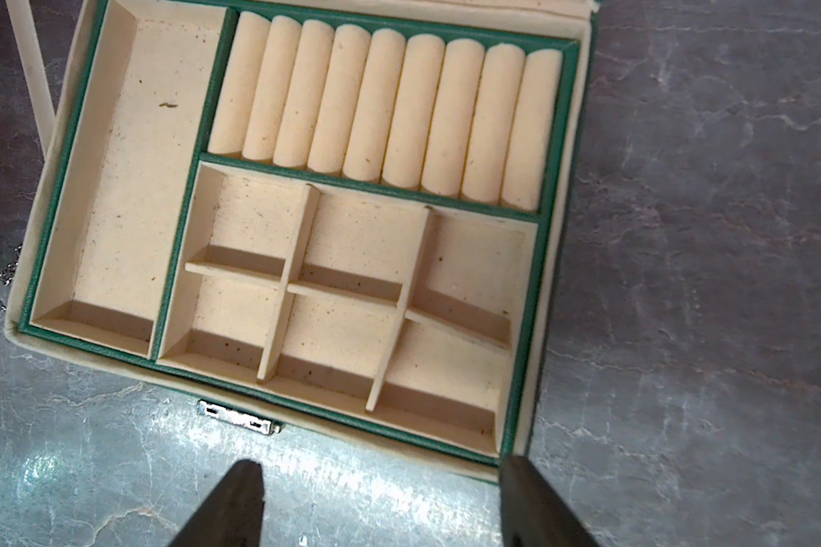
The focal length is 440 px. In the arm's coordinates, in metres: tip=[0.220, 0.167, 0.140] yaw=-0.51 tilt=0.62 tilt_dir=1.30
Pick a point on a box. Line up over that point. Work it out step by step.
Box: pixel (272, 280)
Where the gripper would land: (412, 396)
Gap right in the image ≈ -0.058 m
Gap up in the image ≈ 0.044 m
Image right, in the arm's axes = (cos(yaw), sin(yaw)) = (cos(-0.51), sin(-0.51)) = (0.873, -0.488)
Image up, in the arm's axes = (-sin(yaw), cos(yaw)) = (0.488, 0.873)
Move = gap right * image right + gap up * image up = -0.058 * (0.873, -0.488) + 0.044 * (0.488, 0.873) = (-0.029, 0.067) m
Goal = tip + move = (0.220, 0.167) + (-0.029, 0.067) = (0.191, 0.234) m
Length of the move = sqrt((-0.029)^2 + 0.067^2) = 0.073 m
Lined up before moving (within 0.02 m)? 0.073 >= 0.02, so no
